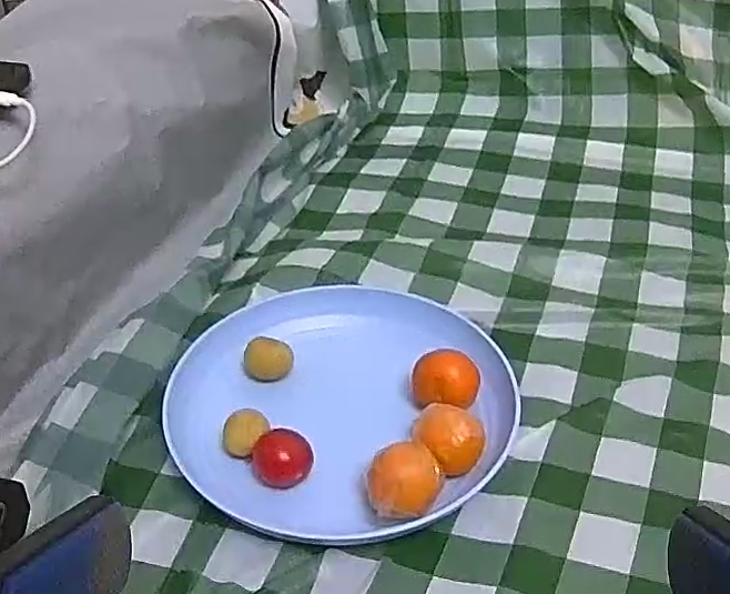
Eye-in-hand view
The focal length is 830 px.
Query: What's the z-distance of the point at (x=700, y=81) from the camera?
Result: 67.9 centimetres
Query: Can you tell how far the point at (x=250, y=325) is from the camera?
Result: 51.5 centimetres
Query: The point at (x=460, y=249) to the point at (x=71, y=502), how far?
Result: 31.9 centimetres
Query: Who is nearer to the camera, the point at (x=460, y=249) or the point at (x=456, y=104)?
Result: the point at (x=460, y=249)
